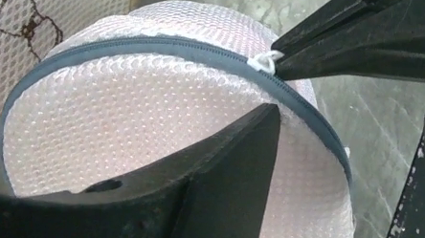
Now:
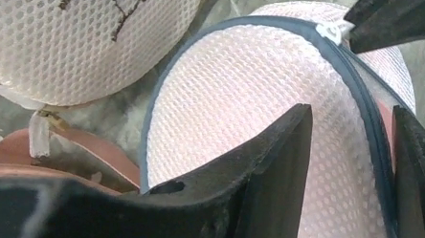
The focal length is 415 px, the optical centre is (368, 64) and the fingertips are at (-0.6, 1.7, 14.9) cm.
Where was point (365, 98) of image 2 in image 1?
[315, 114]
